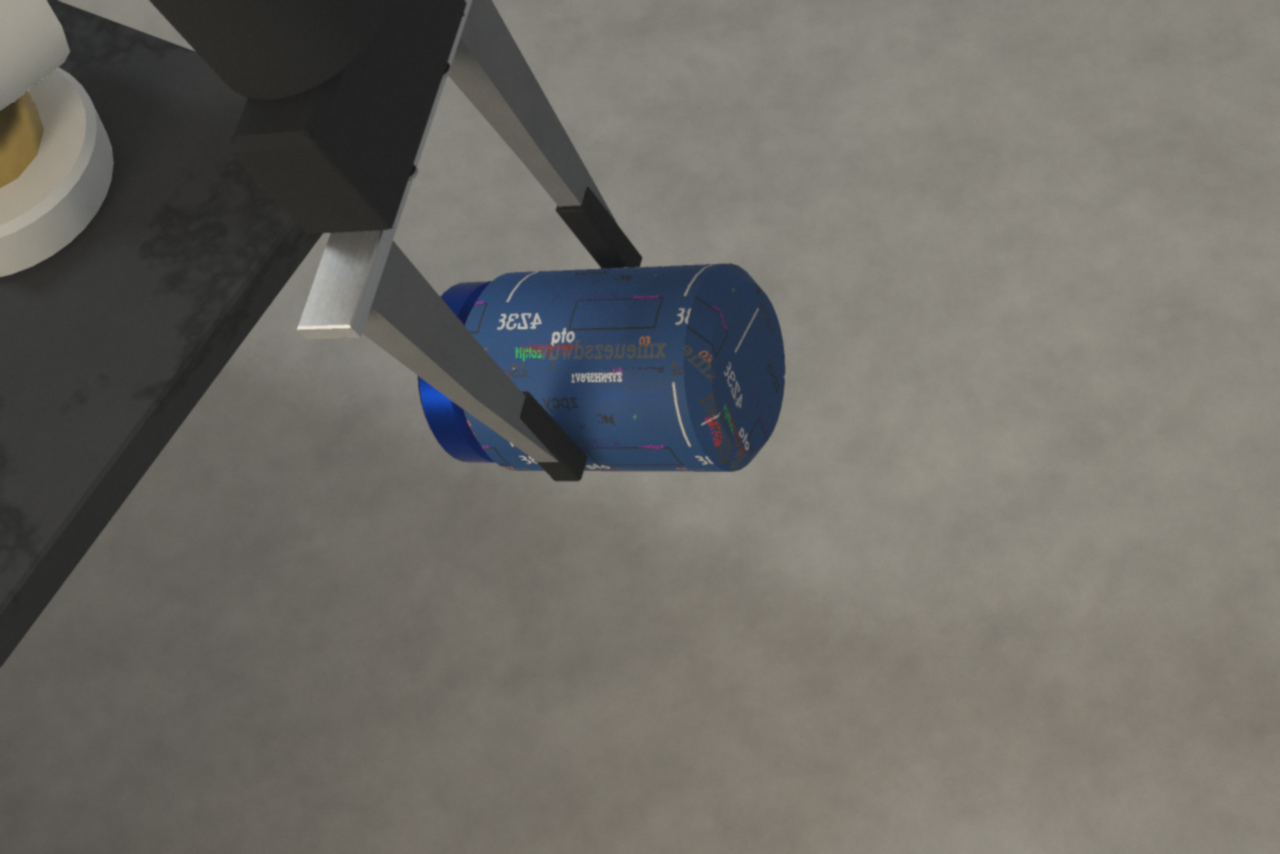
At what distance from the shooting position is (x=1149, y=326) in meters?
1.89

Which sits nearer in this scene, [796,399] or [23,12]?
[23,12]

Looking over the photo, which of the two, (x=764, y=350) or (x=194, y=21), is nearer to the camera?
(x=194, y=21)

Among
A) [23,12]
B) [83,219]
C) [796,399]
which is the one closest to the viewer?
[23,12]

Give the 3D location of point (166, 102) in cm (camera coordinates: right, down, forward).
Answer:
(-24.3, -16.6, 121.1)

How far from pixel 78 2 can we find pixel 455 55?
1665mm

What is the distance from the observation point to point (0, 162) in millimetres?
1134

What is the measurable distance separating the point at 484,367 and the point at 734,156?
1.39 metres

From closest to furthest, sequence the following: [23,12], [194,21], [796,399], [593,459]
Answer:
[194,21]
[593,459]
[23,12]
[796,399]

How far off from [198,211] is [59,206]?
6.7 centimetres

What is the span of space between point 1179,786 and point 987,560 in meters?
0.23

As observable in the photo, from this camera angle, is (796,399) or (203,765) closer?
(203,765)

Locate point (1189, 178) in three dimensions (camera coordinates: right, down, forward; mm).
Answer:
(459, -207, 1970)

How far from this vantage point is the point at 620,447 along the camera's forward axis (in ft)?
2.36

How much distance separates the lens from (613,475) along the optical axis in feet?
6.16

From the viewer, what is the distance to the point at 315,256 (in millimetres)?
2036

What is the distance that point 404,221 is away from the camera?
6.710ft

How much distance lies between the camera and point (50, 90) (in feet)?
3.86

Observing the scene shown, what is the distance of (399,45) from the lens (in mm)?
624

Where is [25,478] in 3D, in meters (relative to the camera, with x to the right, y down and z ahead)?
(-0.285, 0.024, 1.093)

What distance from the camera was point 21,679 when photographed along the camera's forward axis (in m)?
1.84

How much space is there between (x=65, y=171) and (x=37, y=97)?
5.4 cm

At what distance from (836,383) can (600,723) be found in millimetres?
347
